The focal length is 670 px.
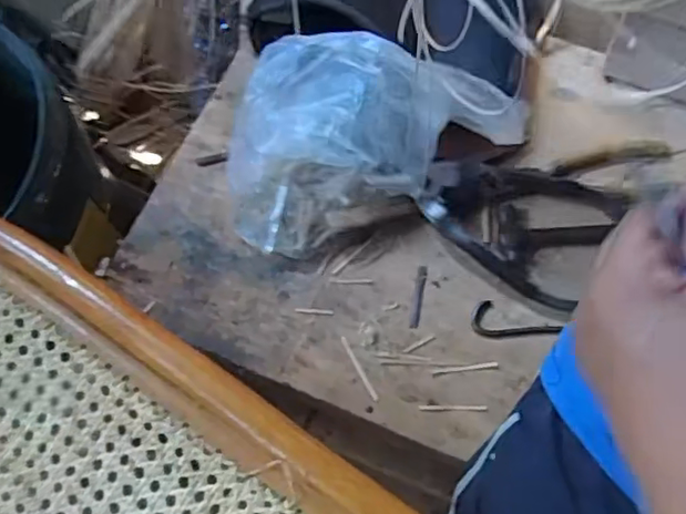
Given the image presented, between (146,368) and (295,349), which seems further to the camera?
(295,349)

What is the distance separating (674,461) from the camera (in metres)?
0.21

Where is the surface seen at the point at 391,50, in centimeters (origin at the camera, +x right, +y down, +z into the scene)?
(3.4, -14.2, 46.0)

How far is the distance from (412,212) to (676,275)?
304 millimetres

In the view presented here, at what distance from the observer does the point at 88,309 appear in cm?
45.6

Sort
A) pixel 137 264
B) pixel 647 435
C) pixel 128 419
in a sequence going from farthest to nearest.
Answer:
1. pixel 137 264
2. pixel 128 419
3. pixel 647 435

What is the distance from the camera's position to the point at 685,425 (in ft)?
0.70

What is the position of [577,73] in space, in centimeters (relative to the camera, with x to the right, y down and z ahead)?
(21.6, -16.9, 60.6)

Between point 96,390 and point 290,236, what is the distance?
178 millimetres

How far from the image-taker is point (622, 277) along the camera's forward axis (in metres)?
0.25

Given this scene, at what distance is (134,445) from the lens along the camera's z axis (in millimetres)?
432

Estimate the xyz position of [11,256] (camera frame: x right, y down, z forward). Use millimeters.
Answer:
(-227, 0, 473)

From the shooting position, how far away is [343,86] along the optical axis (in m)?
0.48

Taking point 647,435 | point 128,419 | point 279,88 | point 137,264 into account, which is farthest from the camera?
point 137,264

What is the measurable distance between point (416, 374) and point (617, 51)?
337mm

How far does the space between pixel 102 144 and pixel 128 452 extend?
0.60 metres

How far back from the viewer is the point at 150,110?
0.94m

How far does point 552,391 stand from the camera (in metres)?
0.42

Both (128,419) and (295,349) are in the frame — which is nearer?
(128,419)

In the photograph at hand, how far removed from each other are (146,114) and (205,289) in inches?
18.91

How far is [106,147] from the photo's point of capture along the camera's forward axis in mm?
933

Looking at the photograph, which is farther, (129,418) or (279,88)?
(279,88)

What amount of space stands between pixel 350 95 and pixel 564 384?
0.815 feet
